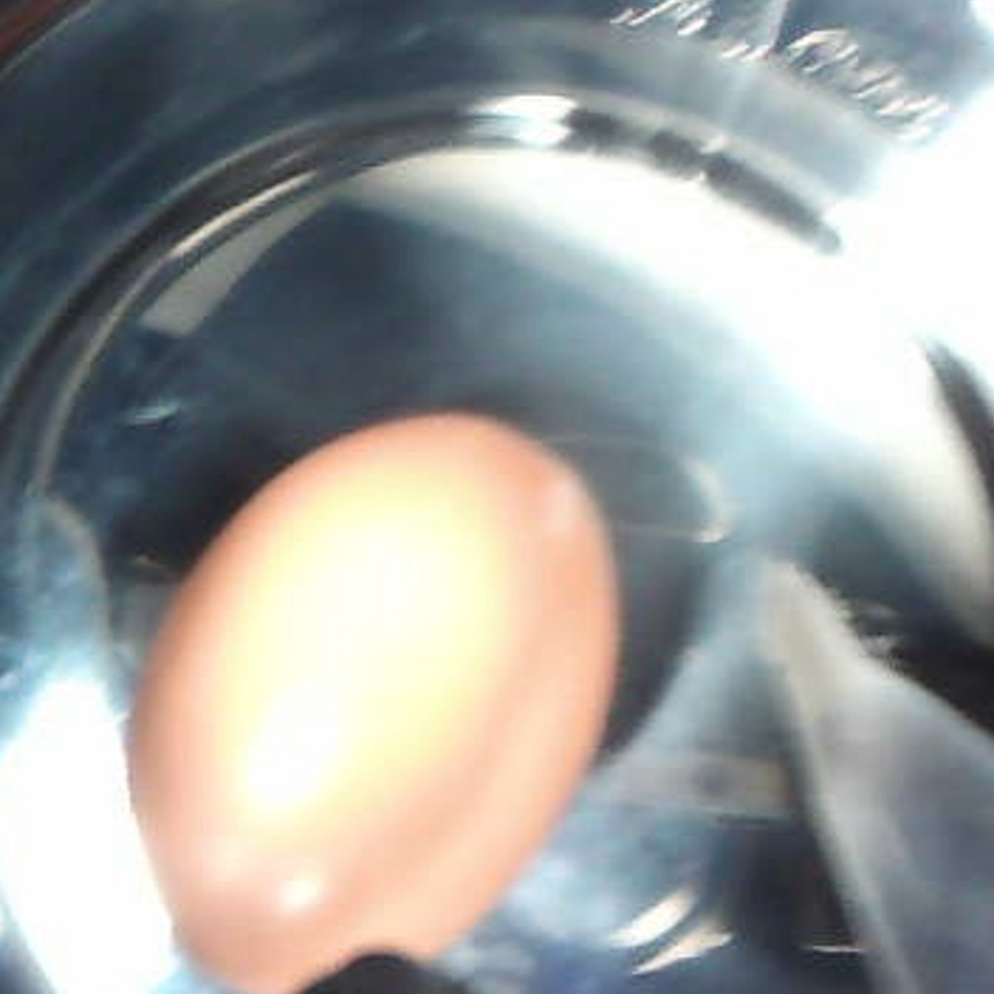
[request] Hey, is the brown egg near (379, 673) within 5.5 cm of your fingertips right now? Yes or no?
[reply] Yes.
